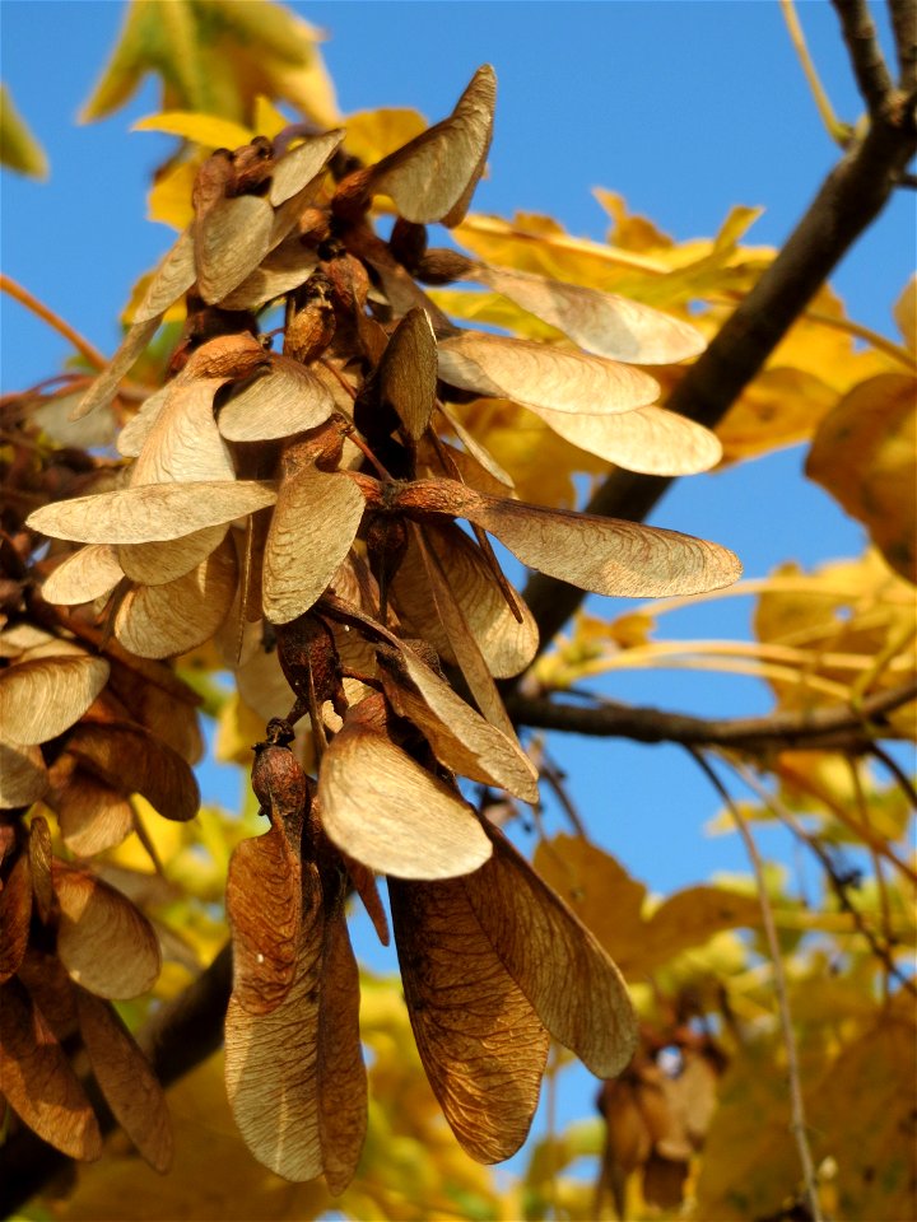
(1) From where this photo was taken, how far away is the brown seed husk at [282, 1059]?
Solution: around 25.4 cm
